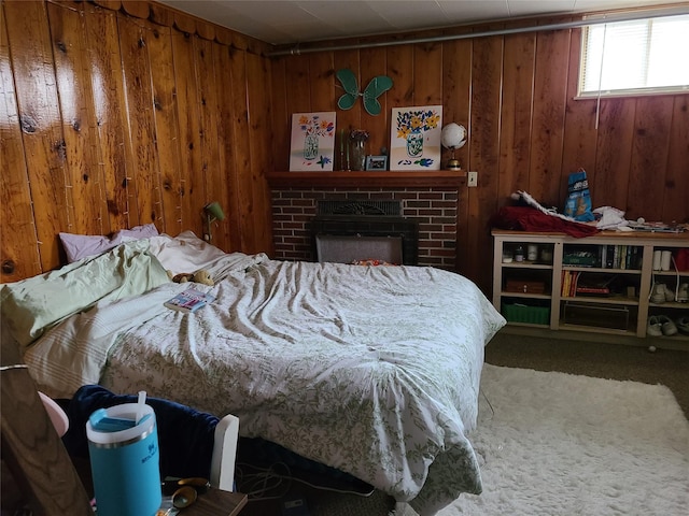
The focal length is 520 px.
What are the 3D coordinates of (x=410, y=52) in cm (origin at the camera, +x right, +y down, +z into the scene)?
(51, -159, 398)

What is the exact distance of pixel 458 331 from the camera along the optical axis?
212 cm

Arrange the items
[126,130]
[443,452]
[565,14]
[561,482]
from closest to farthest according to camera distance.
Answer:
[443,452], [561,482], [126,130], [565,14]

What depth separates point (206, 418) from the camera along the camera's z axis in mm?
1102

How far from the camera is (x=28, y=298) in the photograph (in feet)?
6.75

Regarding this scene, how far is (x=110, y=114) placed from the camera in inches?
111

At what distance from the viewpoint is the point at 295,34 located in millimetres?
3990

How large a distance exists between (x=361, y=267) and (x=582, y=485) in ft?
5.18

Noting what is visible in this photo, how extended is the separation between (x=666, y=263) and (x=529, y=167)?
114 centimetres

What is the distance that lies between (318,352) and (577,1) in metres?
2.88

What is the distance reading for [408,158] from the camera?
4.04 meters

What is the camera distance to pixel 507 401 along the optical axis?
269cm

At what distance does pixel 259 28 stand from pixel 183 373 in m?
2.84

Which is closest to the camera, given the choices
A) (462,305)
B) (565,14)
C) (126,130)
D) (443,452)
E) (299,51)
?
(443,452)

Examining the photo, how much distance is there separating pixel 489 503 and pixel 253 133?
322 cm

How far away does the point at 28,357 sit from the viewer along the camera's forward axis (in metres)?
1.92

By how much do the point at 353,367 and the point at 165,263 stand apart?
1579mm

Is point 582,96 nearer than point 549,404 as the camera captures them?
No

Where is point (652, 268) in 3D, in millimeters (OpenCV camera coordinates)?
(1994, 66, 3336)

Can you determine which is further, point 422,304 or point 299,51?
point 299,51

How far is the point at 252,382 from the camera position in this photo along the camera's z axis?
5.77 feet

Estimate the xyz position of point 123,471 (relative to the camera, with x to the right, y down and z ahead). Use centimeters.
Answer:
(-35, 34, 81)
